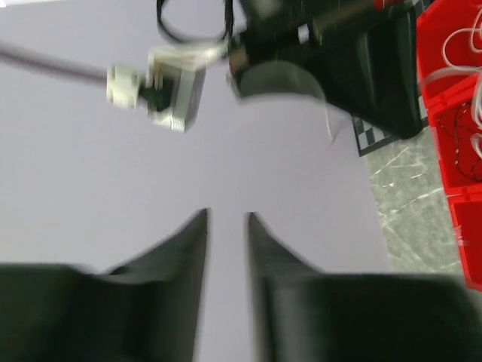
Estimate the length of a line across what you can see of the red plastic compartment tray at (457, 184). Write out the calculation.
Actual size: about 12.0 cm
Edge pixels: (450, 97), (461, 193)
Size in pixels = sqrt((461 - 450)^2 + (193 - 97)^2) = 97 px
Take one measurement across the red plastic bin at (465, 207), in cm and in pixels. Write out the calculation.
Actual size: about 10.8 cm
Edge pixels: (465, 195), (465, 277)
Size in pixels = 277 - 195 = 82 px
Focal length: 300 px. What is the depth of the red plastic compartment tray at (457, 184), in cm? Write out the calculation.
Depth = focal length * actual size / size in pixels = 300 * 12.0 / 97 = 37.1 cm
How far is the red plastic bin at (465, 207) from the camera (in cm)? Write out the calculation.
Depth = focal length * actual size / size in pixels = 300 * 10.8 / 82 = 39.5 cm
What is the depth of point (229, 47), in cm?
16.1
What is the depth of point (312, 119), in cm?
76.8
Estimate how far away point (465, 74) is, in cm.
39.7
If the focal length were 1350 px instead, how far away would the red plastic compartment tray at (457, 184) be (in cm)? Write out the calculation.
Depth = focal length * actual size / size in pixels = 1350 * 12.0 / 97 = 167.0 cm
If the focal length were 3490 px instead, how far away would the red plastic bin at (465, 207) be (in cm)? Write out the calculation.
Depth = focal length * actual size / size in pixels = 3490 * 10.8 / 82 = 459.7 cm
